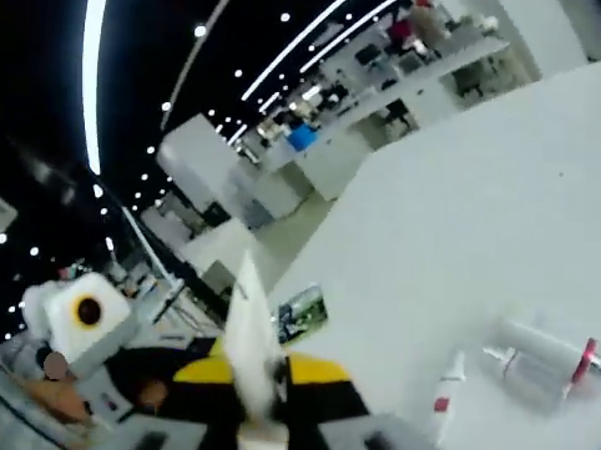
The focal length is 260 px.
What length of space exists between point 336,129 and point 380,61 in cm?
332.0

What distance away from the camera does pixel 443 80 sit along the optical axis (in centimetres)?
187.0

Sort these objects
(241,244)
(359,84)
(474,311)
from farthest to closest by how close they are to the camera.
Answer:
(359,84) → (241,244) → (474,311)

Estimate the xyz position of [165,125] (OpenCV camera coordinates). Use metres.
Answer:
(-2.489, -1.948, 4.215)

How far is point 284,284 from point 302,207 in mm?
3344

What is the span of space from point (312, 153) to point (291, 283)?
8.296 ft

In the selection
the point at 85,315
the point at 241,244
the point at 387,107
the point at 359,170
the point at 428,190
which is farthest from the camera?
the point at 387,107

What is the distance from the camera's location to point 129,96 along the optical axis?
267.6cm

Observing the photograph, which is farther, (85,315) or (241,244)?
(241,244)

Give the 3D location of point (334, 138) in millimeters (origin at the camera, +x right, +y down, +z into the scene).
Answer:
(386, -926, 2706)

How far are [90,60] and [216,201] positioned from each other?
360.4cm

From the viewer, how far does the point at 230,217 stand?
489.8 centimetres

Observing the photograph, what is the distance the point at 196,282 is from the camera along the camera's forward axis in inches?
31.77

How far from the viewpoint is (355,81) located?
5.212m

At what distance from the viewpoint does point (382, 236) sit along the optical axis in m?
0.557

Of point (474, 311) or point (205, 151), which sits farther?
point (205, 151)

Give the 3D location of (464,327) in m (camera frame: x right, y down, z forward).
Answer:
(0.209, 0.120, 0.260)

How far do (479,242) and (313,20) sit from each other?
5.261 metres

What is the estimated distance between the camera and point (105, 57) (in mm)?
1727

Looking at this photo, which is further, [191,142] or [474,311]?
[191,142]

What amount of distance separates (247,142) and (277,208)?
7.242 ft

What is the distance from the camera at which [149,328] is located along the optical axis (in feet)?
0.589

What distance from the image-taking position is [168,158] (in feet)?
14.897
